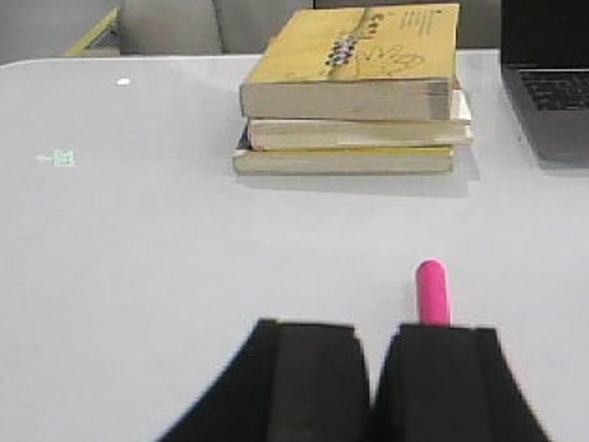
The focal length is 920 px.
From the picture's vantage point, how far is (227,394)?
9.9 cm

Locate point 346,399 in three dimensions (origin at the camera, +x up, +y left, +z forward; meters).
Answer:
(-0.019, -0.006, 0.099)

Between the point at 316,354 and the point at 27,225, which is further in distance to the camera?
the point at 27,225

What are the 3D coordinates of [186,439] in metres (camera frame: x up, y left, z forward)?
(-0.021, 0.010, 0.091)

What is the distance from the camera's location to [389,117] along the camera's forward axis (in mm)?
622

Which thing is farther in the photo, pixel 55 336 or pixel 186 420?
pixel 55 336

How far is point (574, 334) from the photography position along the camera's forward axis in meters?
0.447

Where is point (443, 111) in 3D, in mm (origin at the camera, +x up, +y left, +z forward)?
(74, -101, 614)

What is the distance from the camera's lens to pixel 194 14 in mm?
1108

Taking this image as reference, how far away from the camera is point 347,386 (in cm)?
10.1

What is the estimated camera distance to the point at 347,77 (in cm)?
62.2

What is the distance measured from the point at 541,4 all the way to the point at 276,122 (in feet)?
0.996

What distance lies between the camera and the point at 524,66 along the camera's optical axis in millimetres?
806

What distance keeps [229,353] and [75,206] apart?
0.678ft

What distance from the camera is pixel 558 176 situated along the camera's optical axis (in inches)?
24.17

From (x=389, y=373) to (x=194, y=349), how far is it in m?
0.362

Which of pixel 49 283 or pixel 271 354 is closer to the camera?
pixel 271 354

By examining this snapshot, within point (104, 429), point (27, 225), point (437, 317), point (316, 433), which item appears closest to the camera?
point (316, 433)

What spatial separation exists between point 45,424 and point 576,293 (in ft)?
0.884

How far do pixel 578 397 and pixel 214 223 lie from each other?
10.22 inches

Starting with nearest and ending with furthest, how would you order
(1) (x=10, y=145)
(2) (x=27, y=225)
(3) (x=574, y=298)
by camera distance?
1. (3) (x=574, y=298)
2. (2) (x=27, y=225)
3. (1) (x=10, y=145)

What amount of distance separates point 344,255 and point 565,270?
0.126 meters

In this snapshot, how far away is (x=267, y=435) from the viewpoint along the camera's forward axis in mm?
92
